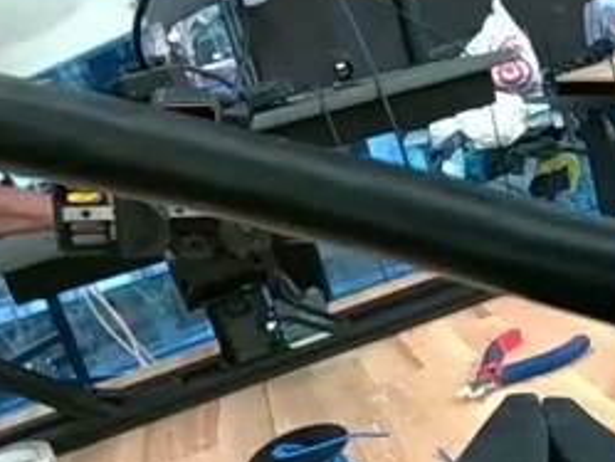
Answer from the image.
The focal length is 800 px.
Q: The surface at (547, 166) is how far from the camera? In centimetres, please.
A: Depth: 306.8 centimetres.
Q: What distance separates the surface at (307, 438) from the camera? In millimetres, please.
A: 512 millimetres or so.
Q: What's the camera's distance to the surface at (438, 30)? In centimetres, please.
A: The depth is 344.2 centimetres.
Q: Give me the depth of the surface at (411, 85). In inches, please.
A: Looks like 41.7 inches.
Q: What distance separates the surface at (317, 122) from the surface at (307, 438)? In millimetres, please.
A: 607 millimetres
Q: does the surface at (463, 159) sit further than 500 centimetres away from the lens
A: no
